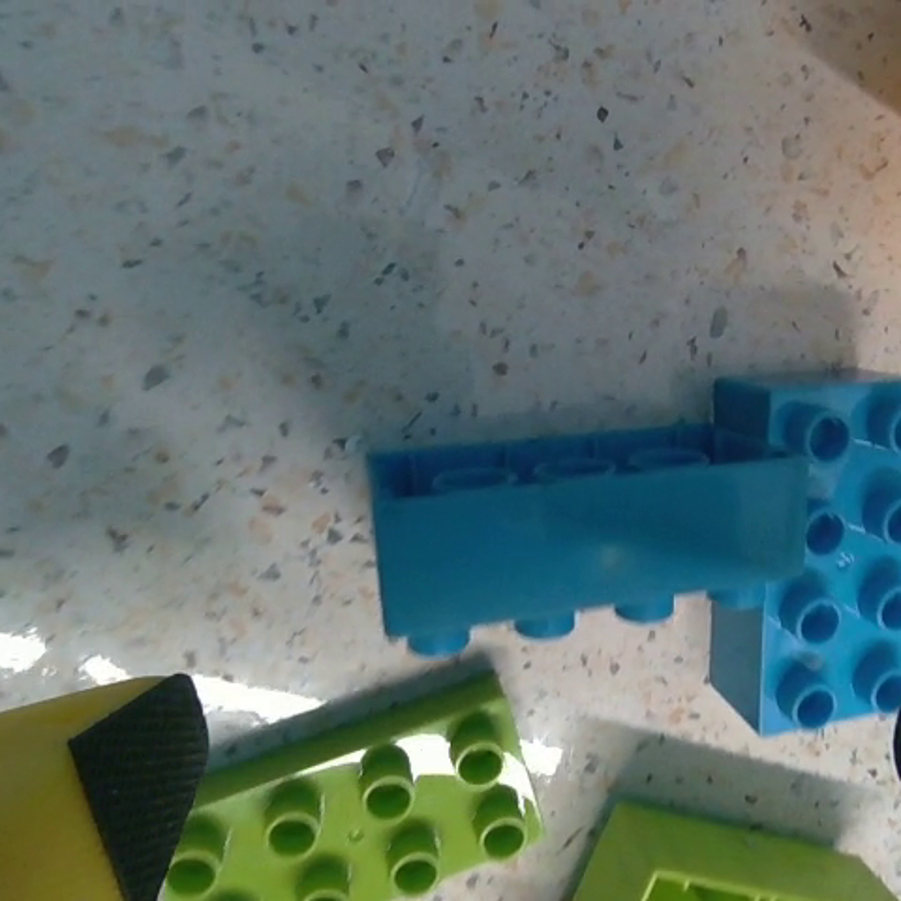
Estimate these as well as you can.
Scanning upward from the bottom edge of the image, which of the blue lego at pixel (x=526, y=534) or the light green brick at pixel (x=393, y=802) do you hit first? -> The light green brick.
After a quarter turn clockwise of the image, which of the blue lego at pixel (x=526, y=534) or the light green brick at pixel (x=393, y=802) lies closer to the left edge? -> The light green brick.
